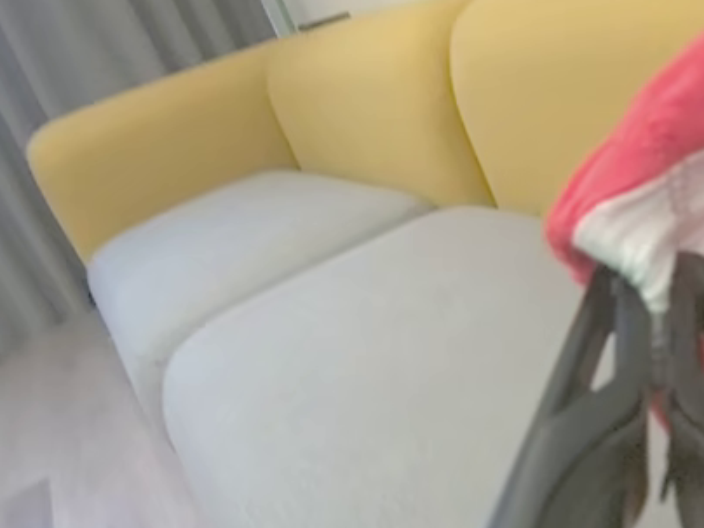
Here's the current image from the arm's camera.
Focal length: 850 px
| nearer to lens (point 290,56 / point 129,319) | point 129,319 |
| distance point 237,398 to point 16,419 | 1.70 m |
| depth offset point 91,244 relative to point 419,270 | 1.43 m |
